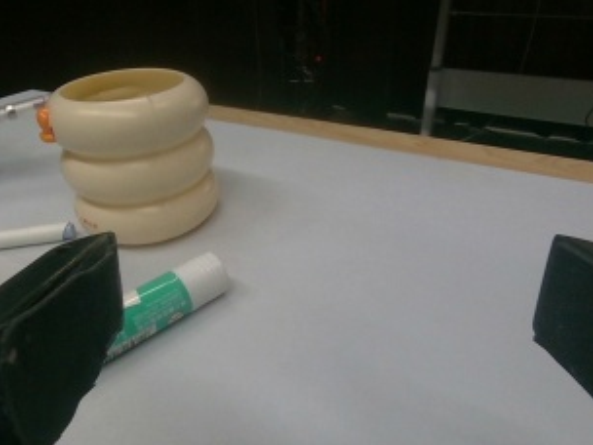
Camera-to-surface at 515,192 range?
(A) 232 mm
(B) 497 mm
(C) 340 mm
C
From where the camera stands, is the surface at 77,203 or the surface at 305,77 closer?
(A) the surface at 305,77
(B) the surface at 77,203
B
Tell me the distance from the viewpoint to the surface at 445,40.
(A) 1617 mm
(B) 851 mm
A
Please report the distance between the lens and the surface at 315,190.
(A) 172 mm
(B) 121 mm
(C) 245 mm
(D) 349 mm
D
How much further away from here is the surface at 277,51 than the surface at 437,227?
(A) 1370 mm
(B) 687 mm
A
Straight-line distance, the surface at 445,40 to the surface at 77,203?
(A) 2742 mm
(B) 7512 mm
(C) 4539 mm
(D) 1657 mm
D
